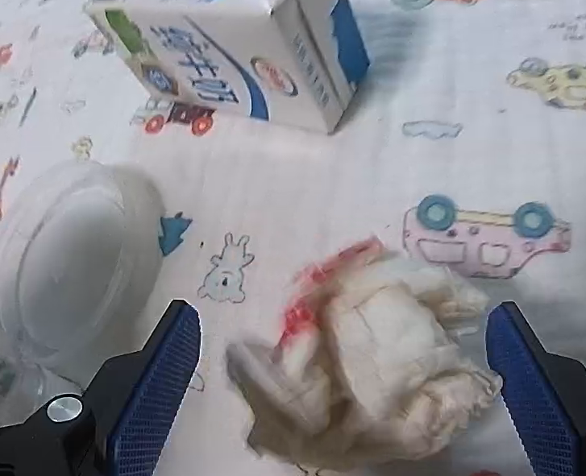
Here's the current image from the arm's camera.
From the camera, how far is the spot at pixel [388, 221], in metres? 0.16 metres
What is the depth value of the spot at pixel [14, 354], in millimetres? 205 millimetres
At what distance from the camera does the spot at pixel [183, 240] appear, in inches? 8 inches
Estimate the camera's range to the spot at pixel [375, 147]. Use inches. 7 inches
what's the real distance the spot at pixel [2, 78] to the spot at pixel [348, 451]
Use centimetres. 38 centimetres
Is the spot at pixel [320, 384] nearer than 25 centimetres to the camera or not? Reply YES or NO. YES
